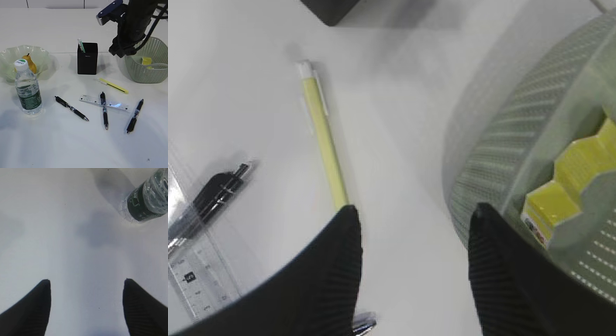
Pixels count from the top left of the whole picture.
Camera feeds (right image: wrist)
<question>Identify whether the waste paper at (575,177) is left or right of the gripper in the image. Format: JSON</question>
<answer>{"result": "right"}</answer>
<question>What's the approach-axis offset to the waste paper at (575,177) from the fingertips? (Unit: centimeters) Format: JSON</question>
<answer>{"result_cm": 16.4}</answer>
